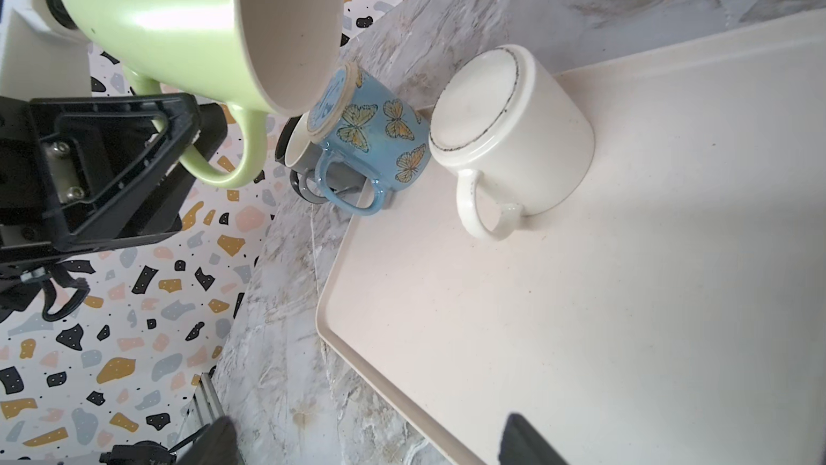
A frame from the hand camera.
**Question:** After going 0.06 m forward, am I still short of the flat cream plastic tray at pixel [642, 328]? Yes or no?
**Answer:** yes

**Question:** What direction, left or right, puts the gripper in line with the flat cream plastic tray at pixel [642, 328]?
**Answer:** right

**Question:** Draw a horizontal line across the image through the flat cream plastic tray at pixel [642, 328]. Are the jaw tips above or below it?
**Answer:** below

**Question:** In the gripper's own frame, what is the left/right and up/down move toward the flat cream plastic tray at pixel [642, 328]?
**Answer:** 0.140 m right; 0.038 m down

